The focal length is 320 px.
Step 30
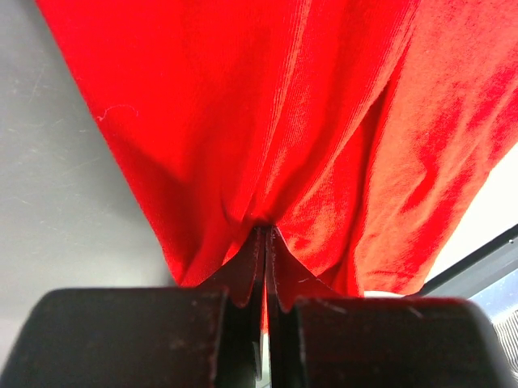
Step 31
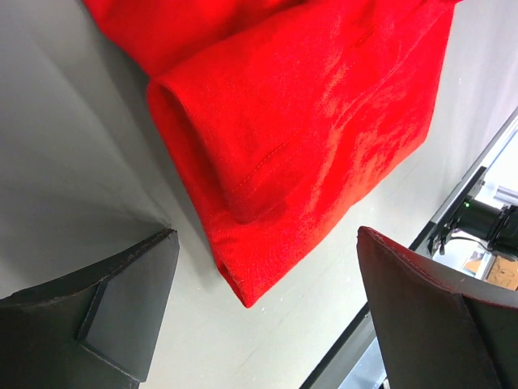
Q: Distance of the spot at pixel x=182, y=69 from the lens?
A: 88 mm
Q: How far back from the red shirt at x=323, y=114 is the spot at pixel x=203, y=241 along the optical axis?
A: 33 mm
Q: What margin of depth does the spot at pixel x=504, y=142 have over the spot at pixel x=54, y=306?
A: 579 mm
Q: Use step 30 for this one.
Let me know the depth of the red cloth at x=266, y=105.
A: 95 mm
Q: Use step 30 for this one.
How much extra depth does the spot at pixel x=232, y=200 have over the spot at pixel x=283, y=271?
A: 24 mm
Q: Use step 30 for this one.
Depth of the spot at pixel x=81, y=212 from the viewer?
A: 104 mm
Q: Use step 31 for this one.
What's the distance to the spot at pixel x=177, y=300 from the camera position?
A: 174 mm
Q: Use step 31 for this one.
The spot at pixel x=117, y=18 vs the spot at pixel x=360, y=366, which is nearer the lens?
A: The spot at pixel x=117, y=18
